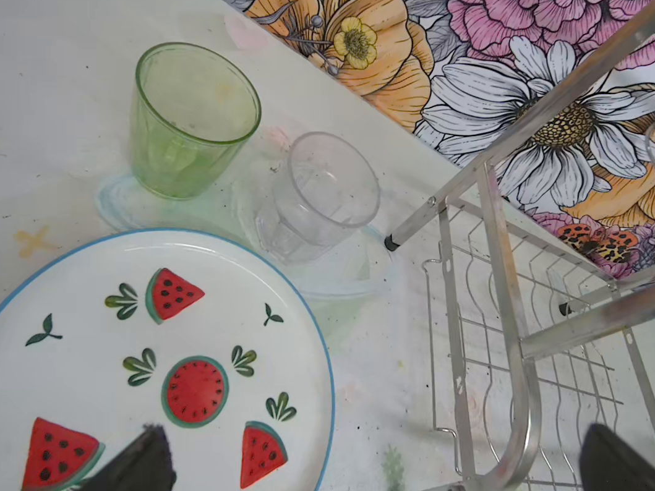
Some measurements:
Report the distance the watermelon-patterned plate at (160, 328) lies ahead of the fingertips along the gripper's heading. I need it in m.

Approximately 0.152m.

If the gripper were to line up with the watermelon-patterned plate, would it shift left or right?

Left.

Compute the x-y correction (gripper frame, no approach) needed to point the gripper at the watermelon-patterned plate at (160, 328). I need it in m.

0.139m left, 0.095m down.

